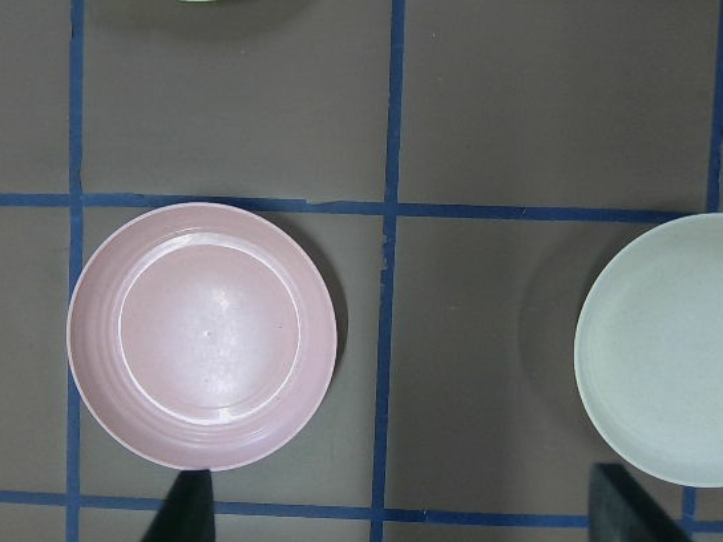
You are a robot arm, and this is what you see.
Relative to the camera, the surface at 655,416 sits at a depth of 19 in.
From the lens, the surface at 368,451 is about 19 in away.
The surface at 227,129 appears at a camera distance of 19 in.
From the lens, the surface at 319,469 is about 19 in away.
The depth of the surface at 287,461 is 19 in.
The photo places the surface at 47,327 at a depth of 19 in.
